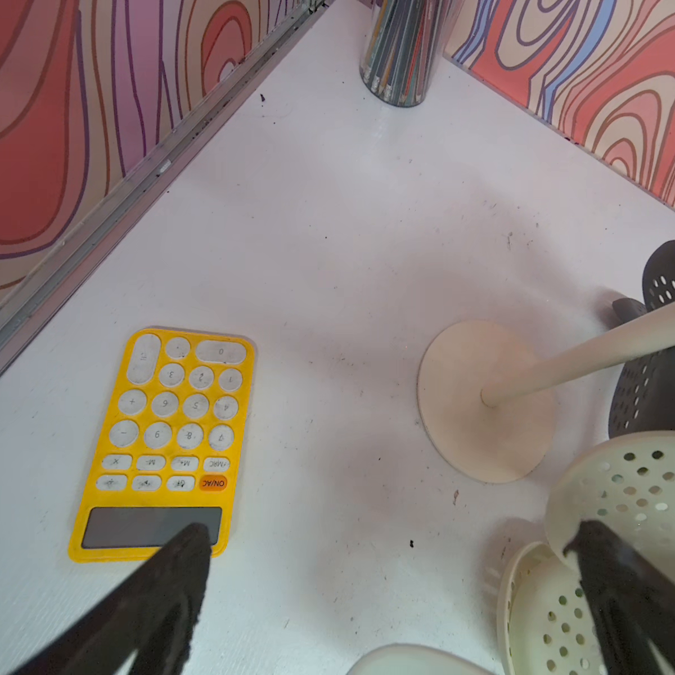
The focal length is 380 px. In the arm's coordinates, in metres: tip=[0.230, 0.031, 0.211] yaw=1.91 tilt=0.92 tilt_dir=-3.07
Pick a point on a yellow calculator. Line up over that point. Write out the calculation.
Yellow calculator: at (168, 438)
Spot straight below the gripper: (302, 518)
Gap right in the image ≈ -0.093 m
Gap up in the image ≈ 0.046 m
Image right, in the arm's axes = (cos(yaw), sin(yaw)) = (cos(1.91), sin(1.91)) = (-0.333, 0.943)
Image up, in the arm's axes = (-sin(yaw), cos(yaw)) = (-0.943, -0.333)
Move = gap right × image right + gap up × image up = -0.093 × (-0.333, 0.943) + 0.046 × (-0.943, -0.333) = (-0.012, -0.103) m
Goal = tip + move = (0.230, 0.031) + (-0.012, -0.103) = (0.218, -0.072) m
Distance to move = √((-0.012)² + (-0.103)²) = 0.104 m
Lined up to begin with (within 0.02 m)? 0.104 ≥ 0.02, so no
